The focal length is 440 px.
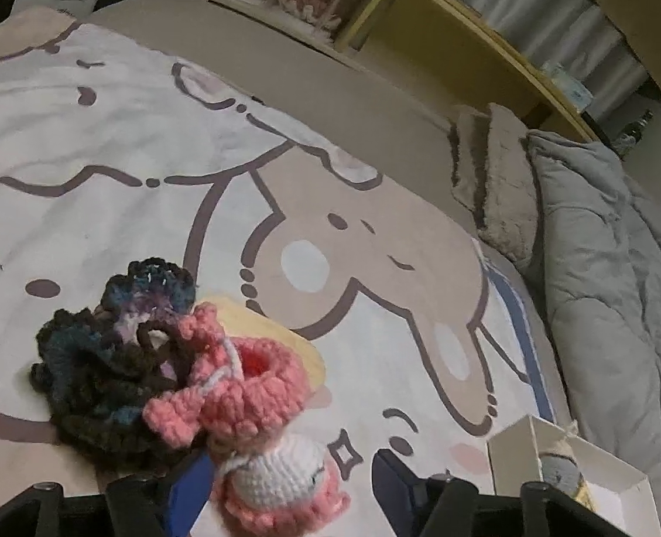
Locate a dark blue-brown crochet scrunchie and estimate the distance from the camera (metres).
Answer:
[107,351], 0.147 metres

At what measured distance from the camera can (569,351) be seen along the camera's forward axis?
0.614 m

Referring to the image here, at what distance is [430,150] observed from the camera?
91.7cm

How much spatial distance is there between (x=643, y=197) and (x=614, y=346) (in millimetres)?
569

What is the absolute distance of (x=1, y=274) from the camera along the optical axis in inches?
7.51

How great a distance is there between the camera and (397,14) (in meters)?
1.131

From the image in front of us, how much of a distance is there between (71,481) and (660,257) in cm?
105.7

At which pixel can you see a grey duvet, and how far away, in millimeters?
[616,280], 678 millimeters

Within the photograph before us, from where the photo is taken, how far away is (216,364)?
164 millimetres

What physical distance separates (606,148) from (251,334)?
91.6cm

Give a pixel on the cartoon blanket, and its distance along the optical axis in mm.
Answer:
(1, 163), 237 mm

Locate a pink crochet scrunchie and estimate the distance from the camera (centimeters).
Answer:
[235,386], 15.1 centimeters

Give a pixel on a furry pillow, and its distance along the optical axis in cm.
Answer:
(494, 180), 81.9 cm

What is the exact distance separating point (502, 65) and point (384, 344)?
3.951ft

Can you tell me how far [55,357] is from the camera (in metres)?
0.151

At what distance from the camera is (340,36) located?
0.977 meters

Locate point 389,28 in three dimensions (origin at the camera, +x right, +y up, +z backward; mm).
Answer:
(185, 728, -1162)

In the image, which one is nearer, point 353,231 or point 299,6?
point 353,231

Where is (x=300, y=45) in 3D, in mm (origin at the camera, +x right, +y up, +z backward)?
(-57, 523, -916)

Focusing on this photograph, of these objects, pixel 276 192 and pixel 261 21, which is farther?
pixel 261 21

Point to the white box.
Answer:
(587, 474)

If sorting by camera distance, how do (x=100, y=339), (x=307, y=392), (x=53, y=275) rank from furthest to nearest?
(x=53, y=275), (x=307, y=392), (x=100, y=339)

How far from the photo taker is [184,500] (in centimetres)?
9.9
